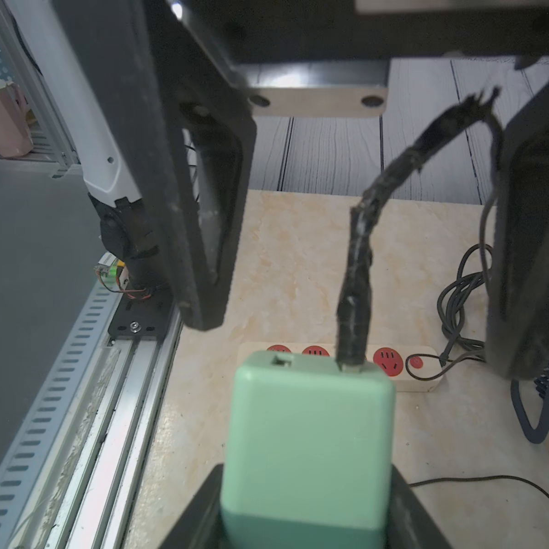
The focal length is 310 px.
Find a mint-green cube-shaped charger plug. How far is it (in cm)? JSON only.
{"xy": [307, 465], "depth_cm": 7.3}
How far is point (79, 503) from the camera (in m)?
0.288
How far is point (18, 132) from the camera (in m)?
0.614
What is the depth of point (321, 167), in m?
0.654
